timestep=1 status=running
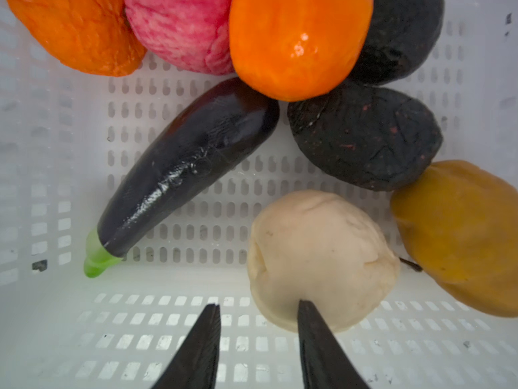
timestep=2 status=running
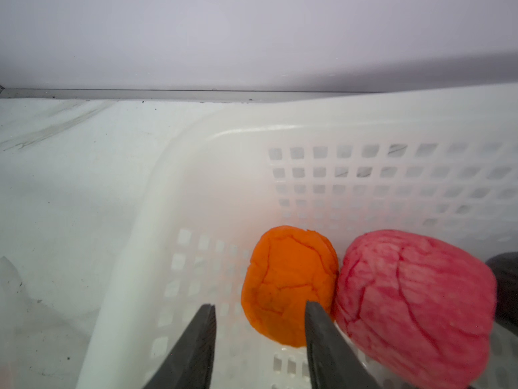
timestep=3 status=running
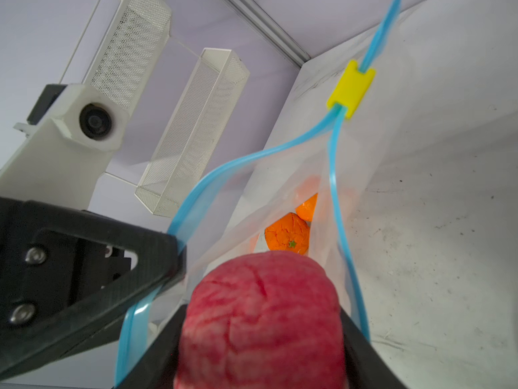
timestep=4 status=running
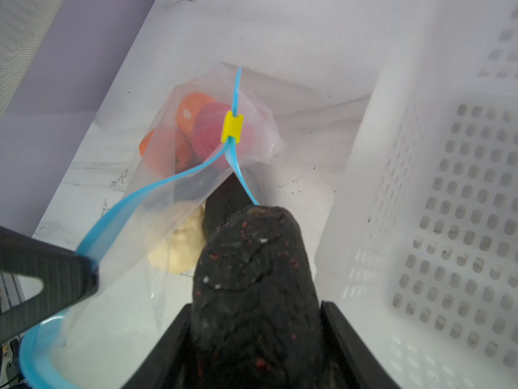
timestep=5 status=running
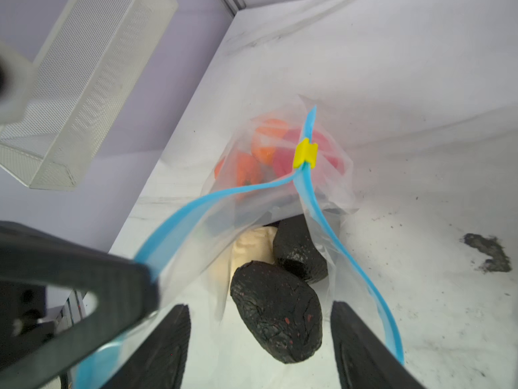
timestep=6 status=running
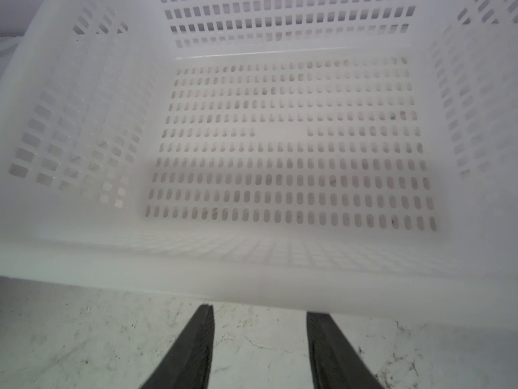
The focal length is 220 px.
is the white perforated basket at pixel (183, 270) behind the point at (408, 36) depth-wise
no
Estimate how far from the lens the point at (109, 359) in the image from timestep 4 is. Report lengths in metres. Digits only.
0.309
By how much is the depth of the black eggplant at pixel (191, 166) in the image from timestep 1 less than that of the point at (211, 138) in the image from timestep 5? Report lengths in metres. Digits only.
0.296
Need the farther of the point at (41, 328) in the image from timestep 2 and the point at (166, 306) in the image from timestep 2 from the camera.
point at (41, 328) in the image from timestep 2
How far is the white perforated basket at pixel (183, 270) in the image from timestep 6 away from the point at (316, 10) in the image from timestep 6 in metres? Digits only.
0.254
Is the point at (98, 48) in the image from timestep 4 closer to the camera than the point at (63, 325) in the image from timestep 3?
no
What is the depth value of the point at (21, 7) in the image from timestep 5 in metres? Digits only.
0.315
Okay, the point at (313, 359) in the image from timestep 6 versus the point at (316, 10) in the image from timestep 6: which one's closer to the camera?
point at (313, 359) in the image from timestep 6
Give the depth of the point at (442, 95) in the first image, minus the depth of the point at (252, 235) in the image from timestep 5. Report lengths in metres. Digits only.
-0.079
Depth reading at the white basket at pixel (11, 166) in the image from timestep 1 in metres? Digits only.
0.112
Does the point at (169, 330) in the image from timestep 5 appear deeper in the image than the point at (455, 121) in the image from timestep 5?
no
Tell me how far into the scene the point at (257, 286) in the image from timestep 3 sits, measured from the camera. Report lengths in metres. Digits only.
0.073
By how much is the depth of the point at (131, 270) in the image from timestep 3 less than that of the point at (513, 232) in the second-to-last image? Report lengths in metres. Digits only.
0.082
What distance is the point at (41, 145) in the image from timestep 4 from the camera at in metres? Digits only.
0.458
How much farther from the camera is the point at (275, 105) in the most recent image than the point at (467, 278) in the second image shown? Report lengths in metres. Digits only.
0.138
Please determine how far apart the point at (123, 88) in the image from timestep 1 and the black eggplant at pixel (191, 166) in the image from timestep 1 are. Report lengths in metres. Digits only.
0.086
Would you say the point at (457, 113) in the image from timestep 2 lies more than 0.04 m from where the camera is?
yes
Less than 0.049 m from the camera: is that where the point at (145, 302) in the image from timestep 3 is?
no
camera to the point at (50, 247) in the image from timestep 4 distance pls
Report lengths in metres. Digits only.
0.096
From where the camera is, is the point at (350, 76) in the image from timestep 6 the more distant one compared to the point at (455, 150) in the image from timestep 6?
yes
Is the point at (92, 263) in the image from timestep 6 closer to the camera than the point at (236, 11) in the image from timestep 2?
yes
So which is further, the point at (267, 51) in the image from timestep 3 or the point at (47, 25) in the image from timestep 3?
point at (267, 51) in the image from timestep 3
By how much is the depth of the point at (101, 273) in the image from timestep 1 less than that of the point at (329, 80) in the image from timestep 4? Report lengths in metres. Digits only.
0.084
